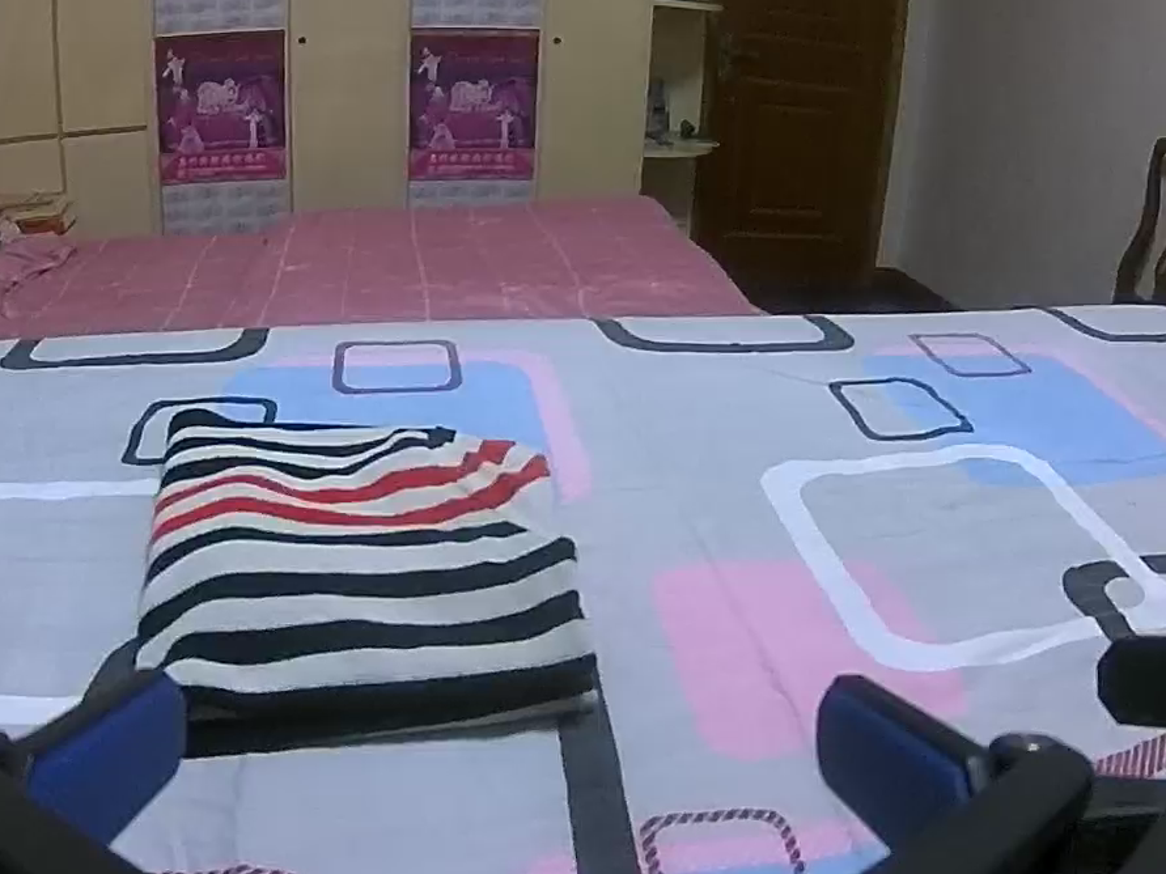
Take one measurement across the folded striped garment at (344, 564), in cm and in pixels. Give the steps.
Real span ≈ 21.1 cm
Endpoints: (143, 586), (571, 540)
Span in the image = √((571 − 143)² + (586 − 540)²) = 430 px
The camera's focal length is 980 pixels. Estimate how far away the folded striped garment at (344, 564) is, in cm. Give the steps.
Depth = focal length × real span / span in the image = 980 × 21.1 / 430 = 48.1 cm
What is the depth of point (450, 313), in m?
1.619
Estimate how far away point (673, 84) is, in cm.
322.6
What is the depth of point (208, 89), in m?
2.578
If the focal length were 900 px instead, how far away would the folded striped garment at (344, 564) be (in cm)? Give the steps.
Depth = focal length × real span / span in the image = 900 × 21.1 / 430 = 44.2 cm
